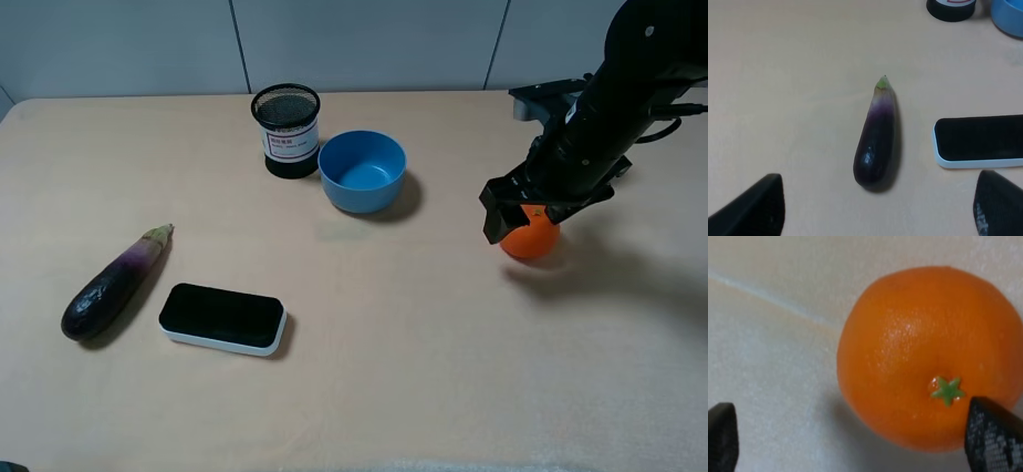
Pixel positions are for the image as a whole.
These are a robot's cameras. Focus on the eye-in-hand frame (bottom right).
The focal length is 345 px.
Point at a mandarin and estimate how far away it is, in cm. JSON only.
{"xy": [930, 356], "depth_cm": 11.3}
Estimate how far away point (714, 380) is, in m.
0.183
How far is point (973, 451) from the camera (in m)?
0.111
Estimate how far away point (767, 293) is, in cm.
17.0
